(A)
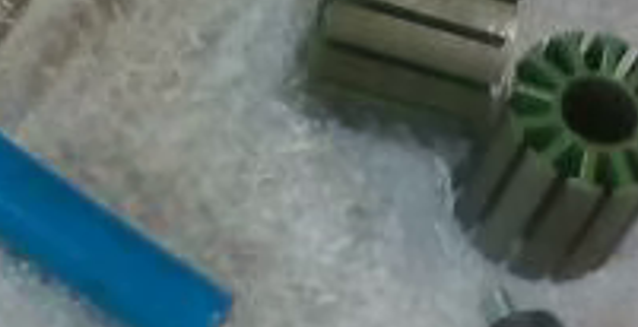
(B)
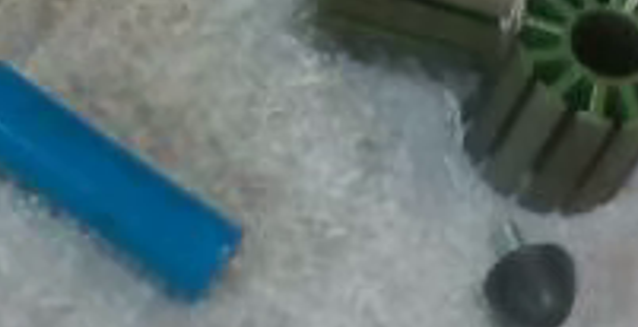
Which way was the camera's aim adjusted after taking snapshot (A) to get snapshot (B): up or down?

Down

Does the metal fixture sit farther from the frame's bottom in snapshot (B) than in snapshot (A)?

Yes

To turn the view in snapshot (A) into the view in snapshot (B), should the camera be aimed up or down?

Down

